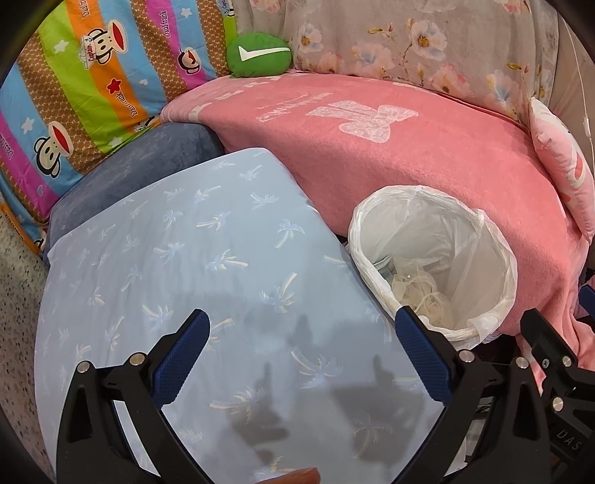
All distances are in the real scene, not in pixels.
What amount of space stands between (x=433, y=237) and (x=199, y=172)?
49.7 cm

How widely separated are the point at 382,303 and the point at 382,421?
124mm

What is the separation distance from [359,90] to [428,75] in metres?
0.36

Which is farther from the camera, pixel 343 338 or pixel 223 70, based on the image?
pixel 223 70

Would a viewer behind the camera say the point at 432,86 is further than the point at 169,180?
Yes

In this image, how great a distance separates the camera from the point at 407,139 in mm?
402

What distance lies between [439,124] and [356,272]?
48.8 centimetres

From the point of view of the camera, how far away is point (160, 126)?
2.609 ft

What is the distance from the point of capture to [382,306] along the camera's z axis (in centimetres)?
23.5

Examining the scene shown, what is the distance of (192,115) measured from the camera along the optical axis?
69.0 cm

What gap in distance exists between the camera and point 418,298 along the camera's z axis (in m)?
0.37

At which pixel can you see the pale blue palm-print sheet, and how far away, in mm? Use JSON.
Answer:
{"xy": [167, 261], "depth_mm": 297}

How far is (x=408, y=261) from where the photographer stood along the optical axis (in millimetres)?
433

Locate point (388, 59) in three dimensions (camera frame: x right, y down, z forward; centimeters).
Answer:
(36.5, -78.5, 68.9)

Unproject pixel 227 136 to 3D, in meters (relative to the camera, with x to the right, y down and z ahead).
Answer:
(-0.234, -0.334, 0.630)

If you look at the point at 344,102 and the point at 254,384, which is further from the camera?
the point at 344,102

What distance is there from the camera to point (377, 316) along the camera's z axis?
0.751 feet

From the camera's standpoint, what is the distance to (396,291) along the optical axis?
0.41m
